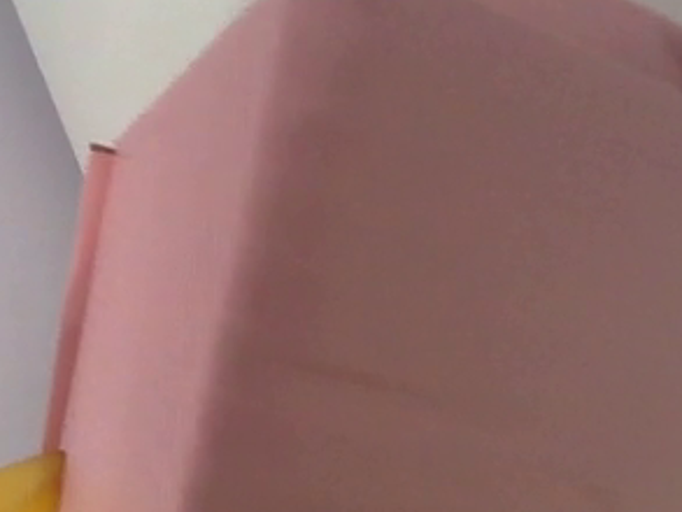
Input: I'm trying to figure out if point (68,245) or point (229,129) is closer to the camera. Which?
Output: Point (229,129) sits closer.
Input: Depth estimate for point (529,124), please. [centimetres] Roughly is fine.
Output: Roughly 6 centimetres.
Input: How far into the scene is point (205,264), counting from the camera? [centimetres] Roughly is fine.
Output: 6 centimetres.
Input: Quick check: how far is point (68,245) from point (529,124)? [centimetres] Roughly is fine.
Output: Around 75 centimetres, point to point.
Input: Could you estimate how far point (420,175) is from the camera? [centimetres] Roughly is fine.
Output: 6 centimetres from the camera.
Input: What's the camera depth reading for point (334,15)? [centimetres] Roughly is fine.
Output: Point (334,15) sits about 5 centimetres away.
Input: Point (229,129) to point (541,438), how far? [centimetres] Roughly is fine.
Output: About 3 centimetres apart.
